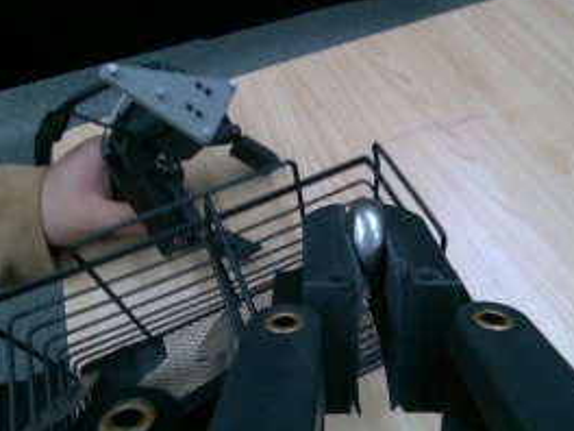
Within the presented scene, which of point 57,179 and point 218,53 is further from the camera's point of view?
point 218,53

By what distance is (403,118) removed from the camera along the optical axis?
43.8cm

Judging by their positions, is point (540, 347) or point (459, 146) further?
point (459, 146)

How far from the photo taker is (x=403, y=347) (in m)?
0.076

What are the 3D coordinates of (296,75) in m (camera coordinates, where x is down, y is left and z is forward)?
(-0.147, -0.011, 0.493)

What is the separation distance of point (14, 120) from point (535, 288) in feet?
5.150

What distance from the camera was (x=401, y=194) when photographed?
389 millimetres

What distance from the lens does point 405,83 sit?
18.33 inches

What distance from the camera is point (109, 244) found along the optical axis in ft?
1.291

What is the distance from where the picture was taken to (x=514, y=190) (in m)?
0.376

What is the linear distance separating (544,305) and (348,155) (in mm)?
199

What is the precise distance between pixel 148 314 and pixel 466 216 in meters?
0.252

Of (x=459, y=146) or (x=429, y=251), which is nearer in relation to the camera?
(x=429, y=251)

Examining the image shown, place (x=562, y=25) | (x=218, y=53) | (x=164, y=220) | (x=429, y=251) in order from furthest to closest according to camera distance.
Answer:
(x=218, y=53) → (x=562, y=25) → (x=164, y=220) → (x=429, y=251)

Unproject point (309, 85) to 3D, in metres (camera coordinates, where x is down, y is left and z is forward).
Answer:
(-0.133, -0.024, 0.482)

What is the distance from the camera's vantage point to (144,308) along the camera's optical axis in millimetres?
358

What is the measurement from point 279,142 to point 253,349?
15.34 inches

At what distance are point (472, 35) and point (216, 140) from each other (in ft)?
1.032

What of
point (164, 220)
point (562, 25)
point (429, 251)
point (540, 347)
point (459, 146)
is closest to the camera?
point (540, 347)

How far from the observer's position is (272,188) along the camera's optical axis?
414 mm

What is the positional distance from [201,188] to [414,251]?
0.356 m

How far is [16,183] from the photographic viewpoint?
355mm

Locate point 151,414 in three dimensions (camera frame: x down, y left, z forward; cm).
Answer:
(2.3, 1.6, 5.7)
